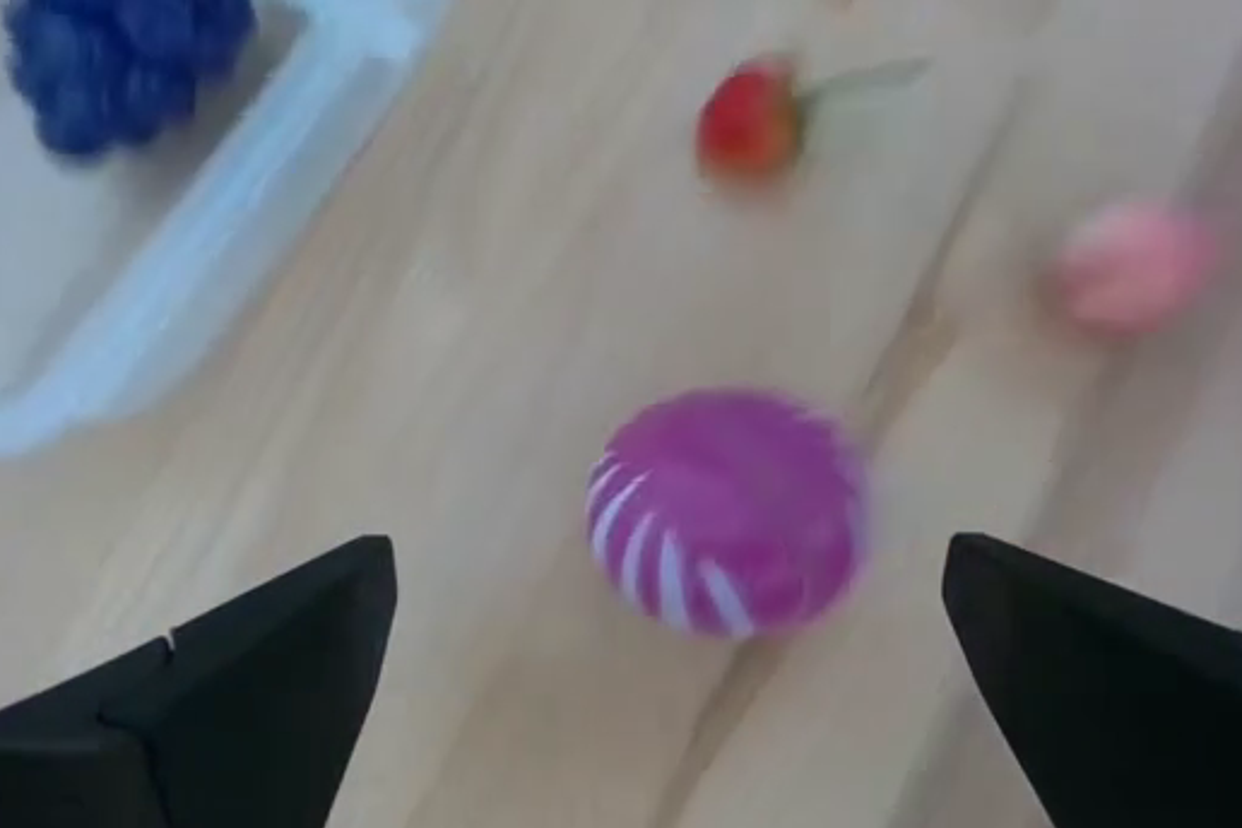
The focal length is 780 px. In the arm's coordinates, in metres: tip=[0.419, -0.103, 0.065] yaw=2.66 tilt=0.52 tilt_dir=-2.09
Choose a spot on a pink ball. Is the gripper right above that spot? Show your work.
Pink ball: pixel (725, 482)
Spot straight below the gripper: (659, 576)
Offset right in the picture: about 0.012 m
Offset up in the picture: about 0.016 m
Picture right, in the arm's axes = (cos(yaw), sin(yaw)) = (cos(2.66), sin(2.66)) = (-0.886, 0.463)
Picture up, in the arm's axes = (-sin(yaw), cos(yaw)) = (-0.463, -0.886)
Move = offset right * picture right + offset up * picture up = 0.012 * (-0.886, 0.463) + 0.016 * (-0.463, -0.886) = (-0.018, -0.009) m
Goal = tip + move = (0.419, -0.103) + (-0.018, -0.009) = (0.401, -0.112) m
Length of the move = sqrt((-0.018)^2 + (-0.009)^2) = 0.02012 m
Lined up (within 0.02 m)? 0.02012 >= 0.02, so no
